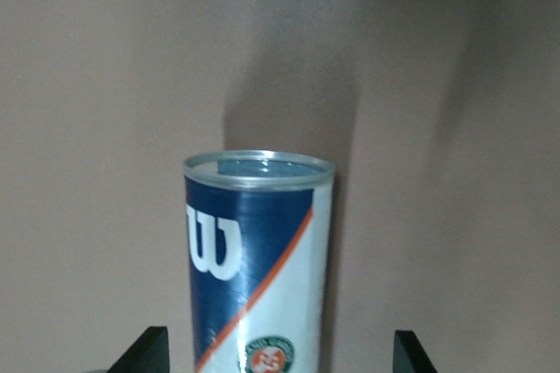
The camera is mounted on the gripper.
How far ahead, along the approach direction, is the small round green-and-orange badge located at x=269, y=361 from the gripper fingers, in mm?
21 millimeters

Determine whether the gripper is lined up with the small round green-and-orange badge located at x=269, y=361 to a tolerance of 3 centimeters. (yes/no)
yes

